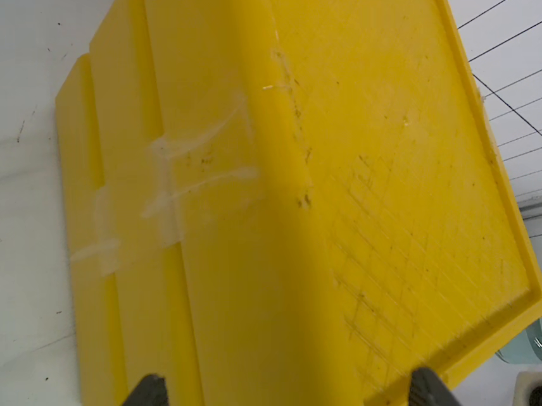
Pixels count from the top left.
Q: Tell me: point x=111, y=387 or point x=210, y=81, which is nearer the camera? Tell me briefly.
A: Point x=210, y=81 is closer.
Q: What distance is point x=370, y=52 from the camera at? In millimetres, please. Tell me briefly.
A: Roughly 193 mm.
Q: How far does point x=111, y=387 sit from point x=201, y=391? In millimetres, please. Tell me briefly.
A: Looks like 83 mm.
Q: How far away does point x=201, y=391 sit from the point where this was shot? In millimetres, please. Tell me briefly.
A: Its depth is about 177 mm.
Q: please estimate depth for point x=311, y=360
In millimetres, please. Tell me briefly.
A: The camera is 130 mm from point x=311, y=360.
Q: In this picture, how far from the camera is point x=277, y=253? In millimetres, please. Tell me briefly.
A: It's about 136 mm away.
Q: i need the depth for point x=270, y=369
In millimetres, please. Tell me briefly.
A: That's 140 mm.
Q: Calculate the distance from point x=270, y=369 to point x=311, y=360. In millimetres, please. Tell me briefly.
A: Best guess: 17 mm.
